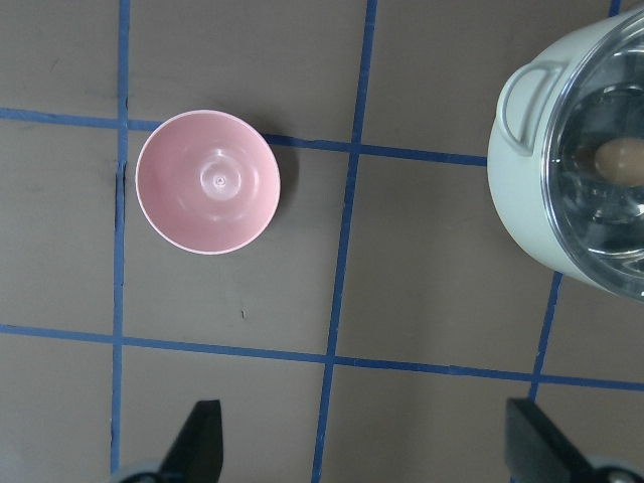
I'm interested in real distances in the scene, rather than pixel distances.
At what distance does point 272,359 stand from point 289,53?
32.9 cm

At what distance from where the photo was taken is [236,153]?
0.47 meters

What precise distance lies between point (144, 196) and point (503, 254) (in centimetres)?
37.4

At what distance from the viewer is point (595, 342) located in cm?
52.8

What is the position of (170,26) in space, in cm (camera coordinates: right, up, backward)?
(-15.3, 21.1, -45.7)

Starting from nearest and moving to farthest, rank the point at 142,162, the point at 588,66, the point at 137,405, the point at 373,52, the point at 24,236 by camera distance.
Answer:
the point at 588,66, the point at 142,162, the point at 373,52, the point at 24,236, the point at 137,405

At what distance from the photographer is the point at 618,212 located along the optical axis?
1.468 ft

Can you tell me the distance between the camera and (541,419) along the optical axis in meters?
0.13

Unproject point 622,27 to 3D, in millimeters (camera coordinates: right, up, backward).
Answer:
(219, 158, -343)

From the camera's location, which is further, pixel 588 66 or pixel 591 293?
pixel 591 293

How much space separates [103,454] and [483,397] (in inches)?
17.85

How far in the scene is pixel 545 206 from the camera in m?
0.38

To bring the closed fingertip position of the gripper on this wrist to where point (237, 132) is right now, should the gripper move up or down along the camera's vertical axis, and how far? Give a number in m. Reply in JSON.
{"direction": "up", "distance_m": 0.161}

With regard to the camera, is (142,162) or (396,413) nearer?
(142,162)

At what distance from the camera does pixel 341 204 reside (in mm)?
494

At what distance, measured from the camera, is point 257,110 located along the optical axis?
47.3 cm

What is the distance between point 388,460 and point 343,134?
1.260 feet

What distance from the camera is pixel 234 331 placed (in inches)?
20.51

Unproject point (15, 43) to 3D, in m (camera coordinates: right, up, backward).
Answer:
(-0.308, 0.195, -0.458)

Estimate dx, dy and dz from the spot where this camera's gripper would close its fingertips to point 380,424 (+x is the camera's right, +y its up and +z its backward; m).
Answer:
(0.052, -0.157, -0.385)

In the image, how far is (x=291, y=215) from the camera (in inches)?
19.50

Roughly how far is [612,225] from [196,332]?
0.44 m

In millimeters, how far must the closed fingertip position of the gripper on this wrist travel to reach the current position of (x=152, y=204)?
346

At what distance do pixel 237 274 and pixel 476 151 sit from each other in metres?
0.28

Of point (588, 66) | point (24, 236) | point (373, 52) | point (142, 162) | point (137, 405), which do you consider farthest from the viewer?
point (137, 405)

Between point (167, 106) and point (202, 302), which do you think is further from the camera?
point (202, 302)

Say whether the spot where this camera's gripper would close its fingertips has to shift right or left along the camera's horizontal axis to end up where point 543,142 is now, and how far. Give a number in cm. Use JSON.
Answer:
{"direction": "right", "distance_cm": 15.7}
